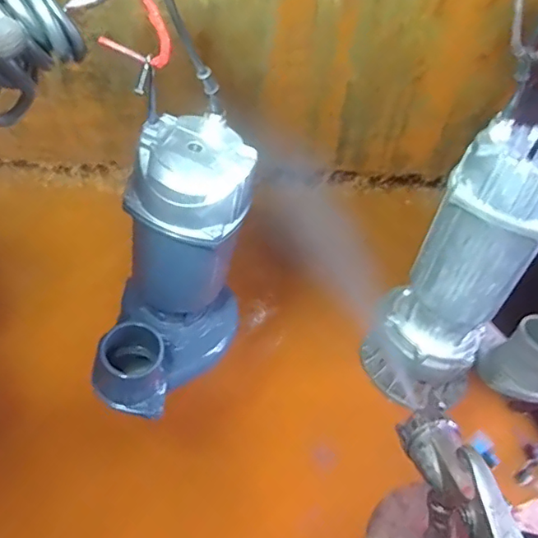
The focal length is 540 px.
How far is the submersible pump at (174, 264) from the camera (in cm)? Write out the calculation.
Edge pixels: (207, 114), (153, 417)
True span ≈ 36.1 cm
Apparent span = √((207 - 153)² + (417 - 114)²) = 308 px
Distance from the camera = focal length · true span / apparent span = 540 · 36.1 / 308 = 63.3 cm
